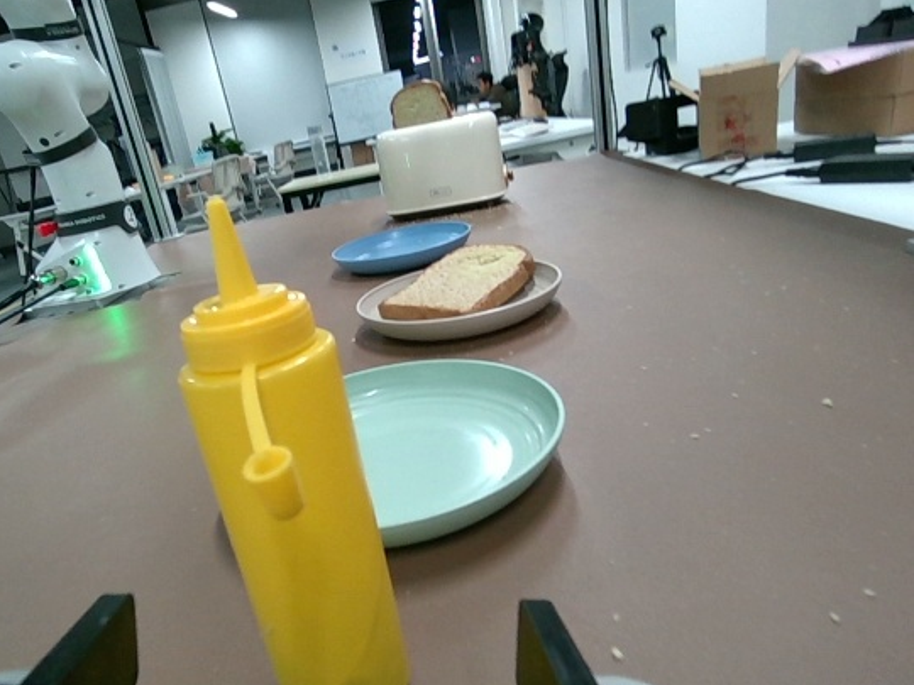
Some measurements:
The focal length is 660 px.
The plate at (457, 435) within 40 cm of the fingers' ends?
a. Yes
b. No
a.
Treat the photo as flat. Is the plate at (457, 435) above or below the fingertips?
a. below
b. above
b.
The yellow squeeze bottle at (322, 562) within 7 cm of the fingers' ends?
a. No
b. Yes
b.
